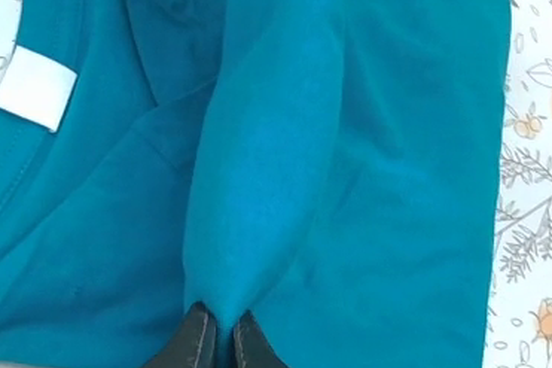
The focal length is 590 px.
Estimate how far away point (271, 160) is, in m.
0.145
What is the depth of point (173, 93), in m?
0.231
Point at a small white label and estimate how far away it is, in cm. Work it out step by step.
Location: (34, 91)
Edges: (4, 74), (67, 102)
Apparent size = √((67 − 4)² + (102 − 74)²) = 69 px
Real size ≈ 2.5 cm
Distance = focal length × real size / apparent size = 590 × 2.5 / 69 = 21.4 cm
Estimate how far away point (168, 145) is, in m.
0.225
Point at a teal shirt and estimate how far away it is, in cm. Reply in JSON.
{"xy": [273, 148], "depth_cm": 14.6}
